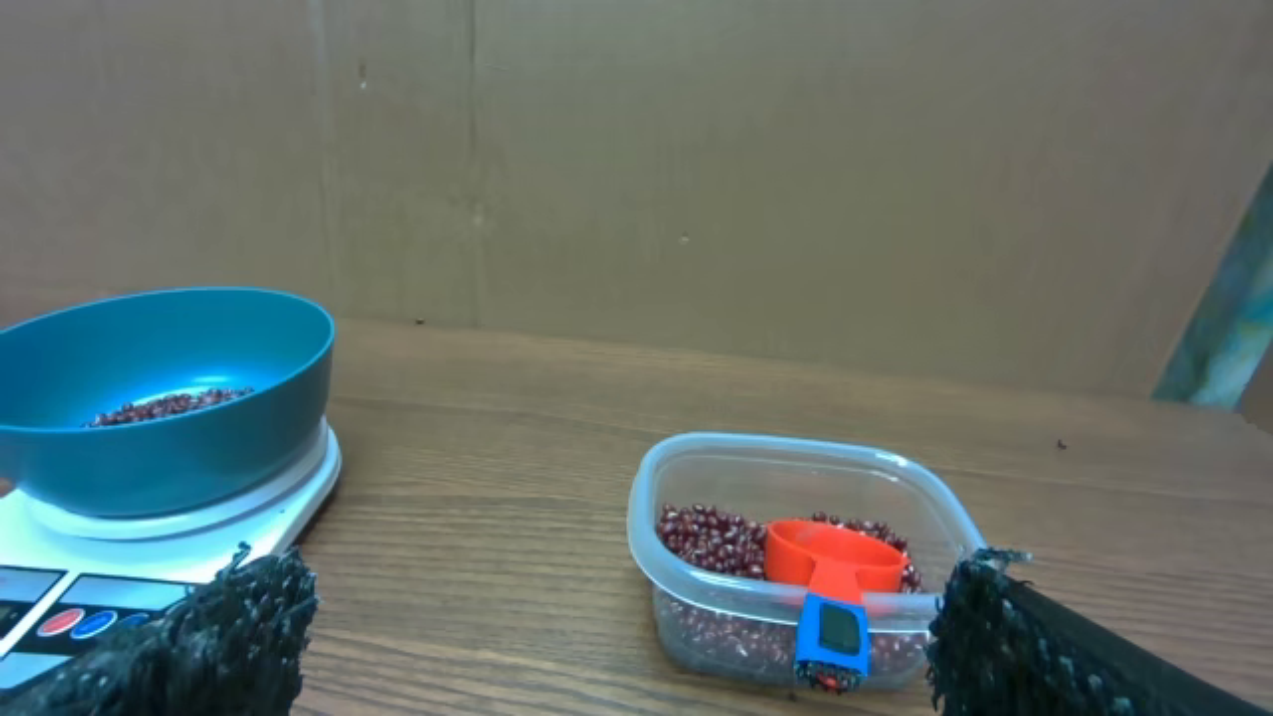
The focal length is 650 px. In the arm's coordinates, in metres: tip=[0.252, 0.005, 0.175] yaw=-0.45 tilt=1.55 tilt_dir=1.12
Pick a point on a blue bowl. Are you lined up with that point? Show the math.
Blue bowl: pixel (126, 349)
Going straight down, the gripper lands: below the image
Error right in the image ~ -0.296 m
Error up in the image ~ 0.276 m
Image right, in the arm's axes = (cos(yaw), sin(yaw)) = (cos(-0.45), sin(-0.45)) = (0.900, -0.435)
Image up, in the arm's axes = (-sin(yaw), cos(yaw)) = (0.435, 0.900)
Move = error right * image right + error up * image up = -0.296 * (0.900, -0.435) + 0.276 * (0.435, 0.900) = (-0.146, 0.377) m
Goal = tip + move = (0.252, 0.005) + (-0.146, 0.377) = (0.106, 0.382) m
Distance to move = sqrt((-0.146)**2 + 0.377**2) = 0.404 m
Lined up (within 0.02 m)? 0.404 >= 0.02, so no
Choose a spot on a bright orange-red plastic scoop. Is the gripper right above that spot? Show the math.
Bright orange-red plastic scoop: pixel (810, 557)
Going straight down, the gripper lands: below the image
Error right in the image ~ 0.087 m
Error up in the image ~ 0.143 m
Image right, in the arm's axes = (cos(yaw), sin(yaw)) = (cos(-0.45), sin(-0.45)) = (0.900, -0.435)
Image up, in the arm's axes = (-sin(yaw), cos(yaw)) = (0.435, 0.900)
Move = error right * image right + error up * image up = 0.087 * (0.900, -0.435) + 0.143 * (0.435, 0.900) = (0.141, 0.091) m
Goal = tip + move = (0.252, 0.005) + (0.141, 0.091) = (0.393, 0.096) m
Distance to move = sqrt(0.141**2 + 0.091**2) = 0.168 m
Lined up (within 0.02 m)? 0.168 >= 0.02, so no
